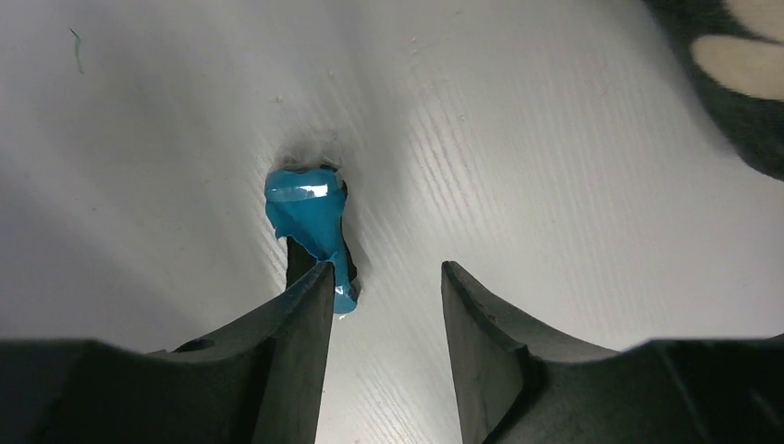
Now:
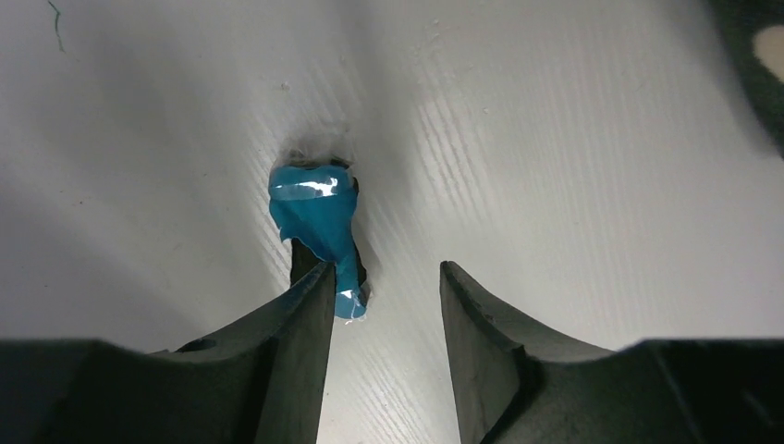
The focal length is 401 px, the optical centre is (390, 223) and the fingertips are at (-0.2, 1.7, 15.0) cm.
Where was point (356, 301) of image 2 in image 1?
[347, 297]
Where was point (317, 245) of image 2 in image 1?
[310, 243]
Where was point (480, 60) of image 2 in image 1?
[455, 73]
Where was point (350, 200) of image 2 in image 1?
[340, 200]
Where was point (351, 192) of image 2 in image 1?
[340, 194]
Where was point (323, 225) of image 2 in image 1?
[316, 224]
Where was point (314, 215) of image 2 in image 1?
[307, 216]
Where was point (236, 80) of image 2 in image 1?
[235, 94]
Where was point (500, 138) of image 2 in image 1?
[477, 142]
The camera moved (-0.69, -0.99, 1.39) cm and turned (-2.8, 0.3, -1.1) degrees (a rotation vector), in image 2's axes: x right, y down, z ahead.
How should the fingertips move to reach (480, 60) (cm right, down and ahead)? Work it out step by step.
Same point in image 1: (455, 73)
Lens distortion: small
Corrected for the turn = (455, 73) rotated by (2.8, -0.3, 1.1) degrees = (457, 52)
Parallax in x = 457 - 480 = -23 px
Pixels from centre = 457 - 390 = 67 px
Depth = (focal length · move right - pixels from centre · move ahead) / parallax = (401 · (-0.69) - 67 · 1.39) / (-23) = (-276.69 - 93.13) / (-23) = -369.82 / (-23) = 16.1 cm
Right of the camera = (x - centre x) · depth / focal length = (480 - 390) · 16.1 / 401 = 3.6 cm
Down from the camera = (y - centre y) · depth / focal length = (60 - 223) · 16.1 / 401 = -6.5 cm
Offset = (right, down, depth) - fingertips = (3.6, -6.5, 16.1) - (-0.2, 1.7, 15.0) = (3.8, -8.2, 1.1) cm
Between the fingers? no
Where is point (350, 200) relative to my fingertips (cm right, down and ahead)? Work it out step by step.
Same point in image 1: (340, 200)
Lens distortion: small
Corrected for the turn = (340, 200) rotated by (2.8, -0.3, 1.1) degrees = (338, 179)
Parallax in y = 179 - 200 = -21 px
Pixels from centre = 179 - 223 = -44 px
Depth = (focal length · move down - pixels from centre · move ahead) / parallax = (401 · (-0.99) - (-44) · 1.39) / (-21) = (-396.99 - (-61.16)) / (-21) = -335.83 / (-21) = 16.0 cm
Right of the camera = (x - centre x) · depth / focal length = (350 - 390) · 16.0 / 401 = -1.6 cm
Down from the camera = (y - centre y) · depth / focal length = (200 - 223) · 16.0 / 401 = -0.9 cm
Offset = (right, down, depth) - fingertips = (-1.6, -0.9, 16.0) - (-0.2, 1.7, 15.0) = (-1.4, -2.6, 1.0) cm
Between the fingers? no
